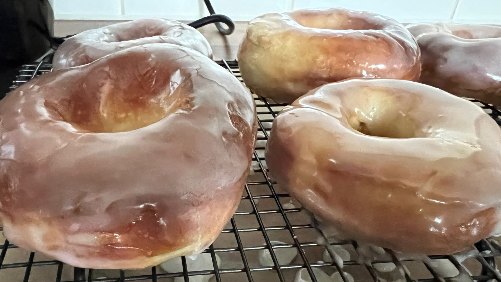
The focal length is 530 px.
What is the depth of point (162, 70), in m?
0.221
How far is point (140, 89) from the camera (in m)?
0.221
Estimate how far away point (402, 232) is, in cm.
20.0
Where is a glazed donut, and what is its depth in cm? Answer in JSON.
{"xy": [323, 51], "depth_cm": 26.8}
